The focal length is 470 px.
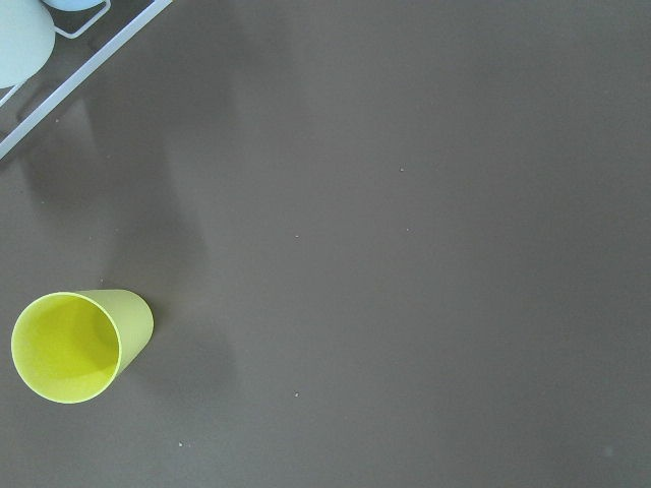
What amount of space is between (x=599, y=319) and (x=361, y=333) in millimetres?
192

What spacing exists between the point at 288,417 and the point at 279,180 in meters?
0.19

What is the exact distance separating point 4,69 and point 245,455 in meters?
0.33

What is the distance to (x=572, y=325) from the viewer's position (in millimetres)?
381

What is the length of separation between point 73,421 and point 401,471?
27.6 centimetres

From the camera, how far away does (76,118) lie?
38.2cm

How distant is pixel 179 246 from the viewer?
385 mm

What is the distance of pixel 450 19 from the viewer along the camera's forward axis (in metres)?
0.37

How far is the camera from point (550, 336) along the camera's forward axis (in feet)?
1.25

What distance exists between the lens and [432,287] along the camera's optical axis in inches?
15.03

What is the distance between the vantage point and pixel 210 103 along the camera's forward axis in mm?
379

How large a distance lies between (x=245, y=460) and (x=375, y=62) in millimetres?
340

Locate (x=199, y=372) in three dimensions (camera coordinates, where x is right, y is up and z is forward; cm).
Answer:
(-10.4, -10.4, 39.0)

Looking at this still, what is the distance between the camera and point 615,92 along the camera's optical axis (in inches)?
14.59

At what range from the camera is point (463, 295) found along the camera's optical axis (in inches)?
15.02

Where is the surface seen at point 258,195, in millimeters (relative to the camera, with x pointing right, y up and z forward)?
(-54, 41, 381)

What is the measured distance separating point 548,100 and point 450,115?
7.8 cm

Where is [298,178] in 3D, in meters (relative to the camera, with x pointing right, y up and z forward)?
(-0.022, 0.055, 0.380)
